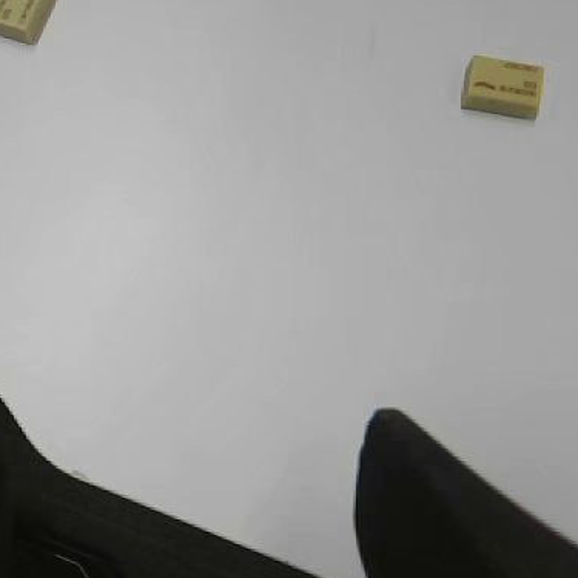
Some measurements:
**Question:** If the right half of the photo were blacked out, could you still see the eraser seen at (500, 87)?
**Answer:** No

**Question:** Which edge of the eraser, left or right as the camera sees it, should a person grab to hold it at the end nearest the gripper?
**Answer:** Left

